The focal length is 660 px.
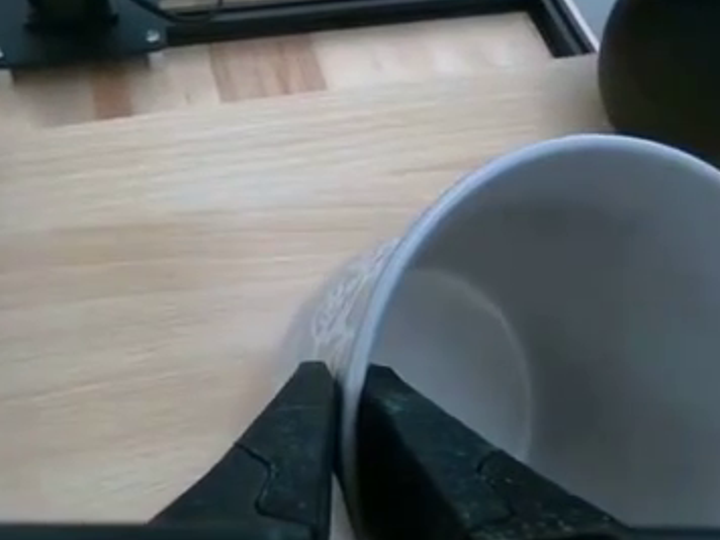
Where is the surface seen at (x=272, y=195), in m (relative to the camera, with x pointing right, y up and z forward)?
(-0.035, 0.029, 0.255)

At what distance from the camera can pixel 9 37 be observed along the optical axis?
0.425 metres

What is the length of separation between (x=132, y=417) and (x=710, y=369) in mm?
159

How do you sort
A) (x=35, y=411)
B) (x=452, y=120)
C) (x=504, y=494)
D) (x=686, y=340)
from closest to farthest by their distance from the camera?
(x=504, y=494), (x=686, y=340), (x=35, y=411), (x=452, y=120)

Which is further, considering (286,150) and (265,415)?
(286,150)

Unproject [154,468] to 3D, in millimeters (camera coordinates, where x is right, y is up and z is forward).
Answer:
(-64, -61, 197)

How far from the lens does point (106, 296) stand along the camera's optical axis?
22.1 cm

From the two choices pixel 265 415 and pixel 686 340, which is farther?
pixel 686 340

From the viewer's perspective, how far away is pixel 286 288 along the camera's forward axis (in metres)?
0.237

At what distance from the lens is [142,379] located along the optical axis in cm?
20.9

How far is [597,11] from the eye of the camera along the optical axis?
550 millimetres

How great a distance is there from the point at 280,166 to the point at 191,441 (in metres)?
0.114

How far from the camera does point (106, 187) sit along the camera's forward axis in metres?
0.242

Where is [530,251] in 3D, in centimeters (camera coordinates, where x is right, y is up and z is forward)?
(3.8, 0.4, 15.4)

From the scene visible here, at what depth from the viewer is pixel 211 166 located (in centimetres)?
25.6

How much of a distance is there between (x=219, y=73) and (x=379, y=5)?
0.459ft

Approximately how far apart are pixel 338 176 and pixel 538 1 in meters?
0.370

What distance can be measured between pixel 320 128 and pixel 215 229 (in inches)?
2.59

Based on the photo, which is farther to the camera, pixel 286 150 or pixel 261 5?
pixel 261 5

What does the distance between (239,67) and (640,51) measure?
11.84 inches

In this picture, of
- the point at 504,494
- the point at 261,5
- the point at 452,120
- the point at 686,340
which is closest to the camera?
the point at 504,494

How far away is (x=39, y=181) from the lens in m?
0.238

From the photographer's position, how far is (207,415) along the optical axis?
0.209m
